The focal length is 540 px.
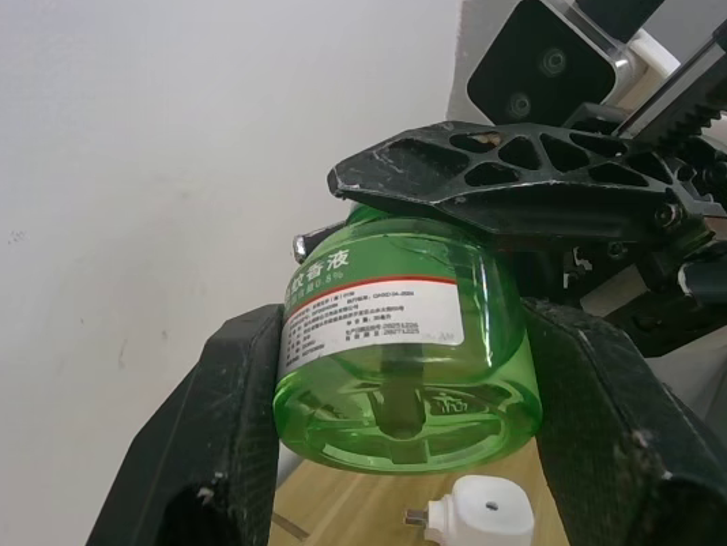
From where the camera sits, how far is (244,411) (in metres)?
0.07

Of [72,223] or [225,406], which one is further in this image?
[72,223]

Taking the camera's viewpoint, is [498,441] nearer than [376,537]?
Yes

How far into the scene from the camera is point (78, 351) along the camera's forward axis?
0.27 m

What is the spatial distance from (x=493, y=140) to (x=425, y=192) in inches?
0.84

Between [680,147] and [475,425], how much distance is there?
79 mm

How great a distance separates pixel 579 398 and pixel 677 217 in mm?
51

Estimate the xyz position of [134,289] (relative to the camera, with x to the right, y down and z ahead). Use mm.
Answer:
(-132, 9, 304)

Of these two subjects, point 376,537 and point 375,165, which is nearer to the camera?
point 375,165

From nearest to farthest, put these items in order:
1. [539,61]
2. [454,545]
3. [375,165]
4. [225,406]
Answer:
[225,406], [375,165], [539,61], [454,545]

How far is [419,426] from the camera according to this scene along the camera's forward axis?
0.08 m

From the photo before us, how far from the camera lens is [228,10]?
34.1 centimetres

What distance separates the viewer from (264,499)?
74 mm

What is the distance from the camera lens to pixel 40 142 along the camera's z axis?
0.23 meters

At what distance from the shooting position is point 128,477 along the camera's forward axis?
0.06 meters

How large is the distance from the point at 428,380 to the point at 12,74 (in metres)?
0.23

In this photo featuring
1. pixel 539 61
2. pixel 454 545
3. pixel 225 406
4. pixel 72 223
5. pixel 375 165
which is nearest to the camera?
pixel 225 406

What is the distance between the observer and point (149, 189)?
0.30 metres

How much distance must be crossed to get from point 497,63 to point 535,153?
7.0cm

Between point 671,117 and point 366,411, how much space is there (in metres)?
0.09

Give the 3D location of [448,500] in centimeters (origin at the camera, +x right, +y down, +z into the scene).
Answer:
(6.2, 16.7, 39.0)

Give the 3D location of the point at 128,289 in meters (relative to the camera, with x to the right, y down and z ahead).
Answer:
(-0.133, 0.009, 0.300)

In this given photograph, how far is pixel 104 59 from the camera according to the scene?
0.26 m
